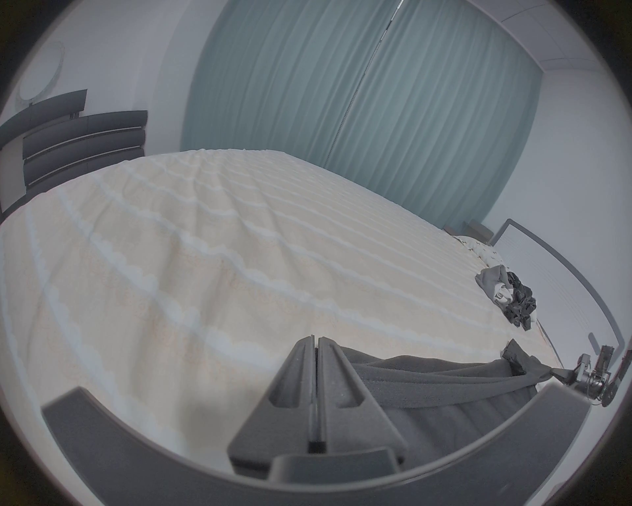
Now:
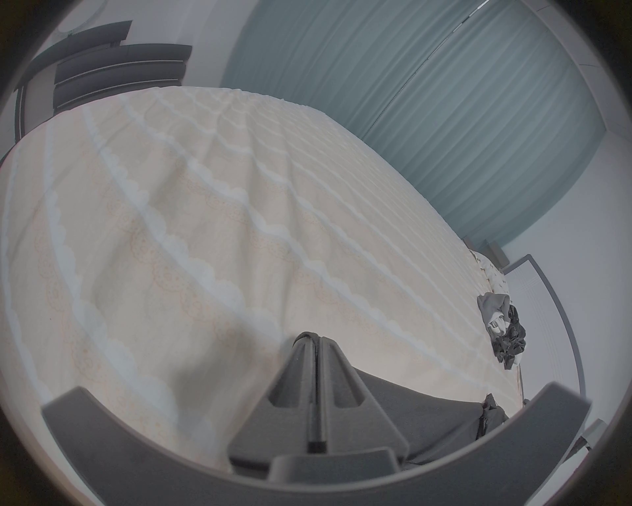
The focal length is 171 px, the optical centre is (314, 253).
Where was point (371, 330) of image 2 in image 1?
[391, 345]
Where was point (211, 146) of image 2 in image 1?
[197, 215]
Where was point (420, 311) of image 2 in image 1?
[427, 312]
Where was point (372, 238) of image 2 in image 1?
[364, 261]
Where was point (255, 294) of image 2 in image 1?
[284, 346]
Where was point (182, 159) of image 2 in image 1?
[175, 235]
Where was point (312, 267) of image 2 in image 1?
[324, 307]
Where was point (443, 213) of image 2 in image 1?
[417, 211]
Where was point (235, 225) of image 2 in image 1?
[245, 289]
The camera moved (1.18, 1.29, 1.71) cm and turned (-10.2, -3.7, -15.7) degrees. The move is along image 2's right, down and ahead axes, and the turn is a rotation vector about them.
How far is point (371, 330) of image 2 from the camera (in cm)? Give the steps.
In image 1: (391, 345)
Lens distortion: too large to triangulate
Estimated depth ≈ 15.8 cm
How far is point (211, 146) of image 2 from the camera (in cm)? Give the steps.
In image 1: (197, 215)
Lens distortion: too large to triangulate
Estimated depth ≈ 18.3 cm
